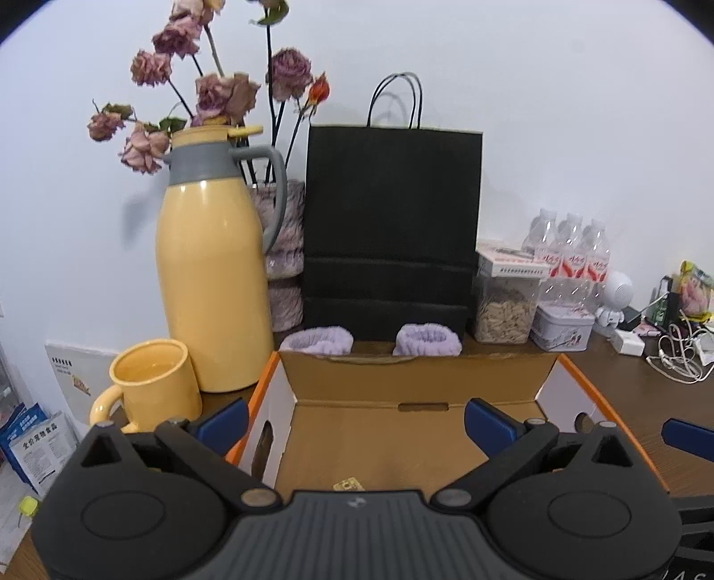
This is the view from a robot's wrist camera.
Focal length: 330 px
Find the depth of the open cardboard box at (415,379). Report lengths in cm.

35.5

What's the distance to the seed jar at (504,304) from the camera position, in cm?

48.3

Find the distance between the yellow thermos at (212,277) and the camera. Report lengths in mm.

332

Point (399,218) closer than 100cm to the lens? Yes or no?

Yes

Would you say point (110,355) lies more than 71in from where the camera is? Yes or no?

No

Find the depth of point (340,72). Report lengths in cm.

45.3

